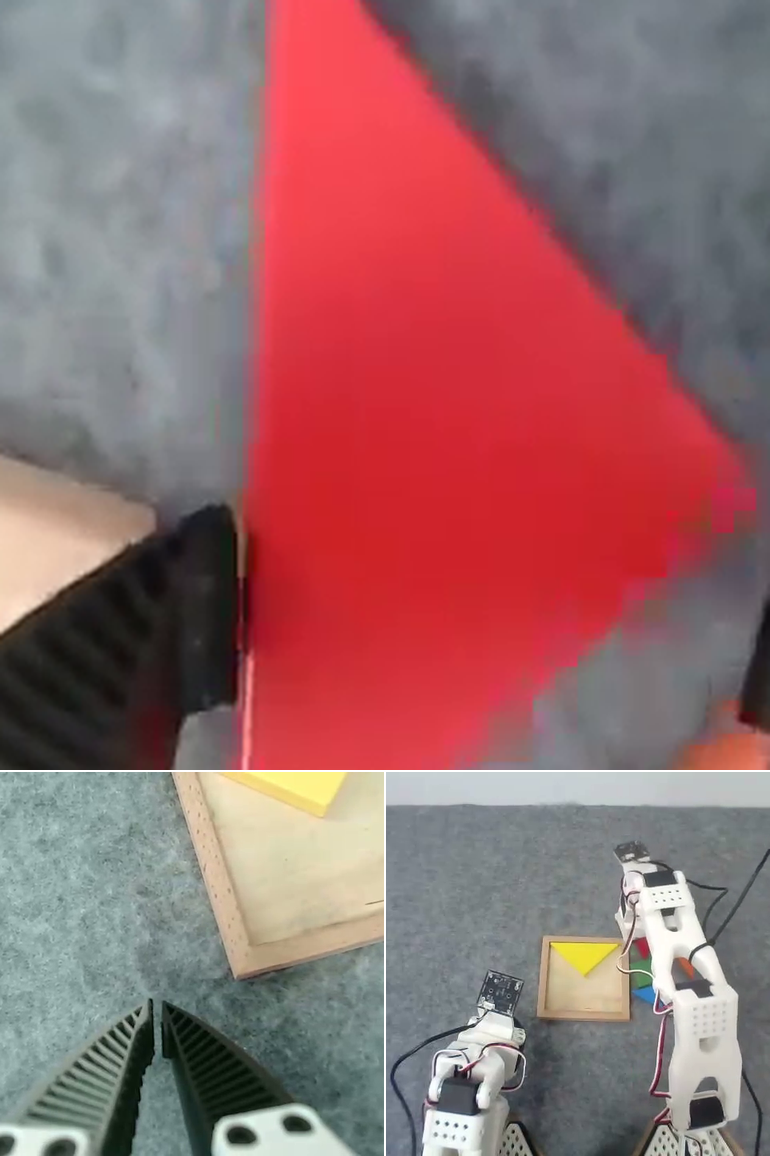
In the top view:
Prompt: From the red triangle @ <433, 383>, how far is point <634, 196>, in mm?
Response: 27 mm

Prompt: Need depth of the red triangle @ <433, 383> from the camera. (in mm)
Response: 115 mm

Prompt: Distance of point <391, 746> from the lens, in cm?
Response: 12.5 cm

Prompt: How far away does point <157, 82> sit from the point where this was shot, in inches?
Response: 4.5 in

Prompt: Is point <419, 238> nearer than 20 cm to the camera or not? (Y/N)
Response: Y

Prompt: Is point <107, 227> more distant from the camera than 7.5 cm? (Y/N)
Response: Y

